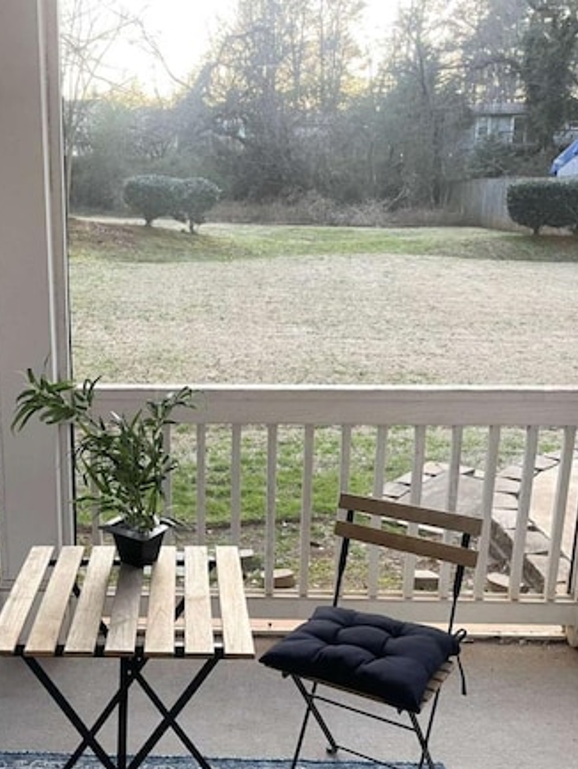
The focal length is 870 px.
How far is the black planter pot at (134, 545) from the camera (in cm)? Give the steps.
Edge pixels: (106, 529), (168, 529)
Physical size ≈ 16.7 cm
Size in pixels = 168 - 106 = 62 px
Distance from the camera = focal length * physical size / size in pixels = 870 * 16.7 / 62 = 234.3 cm
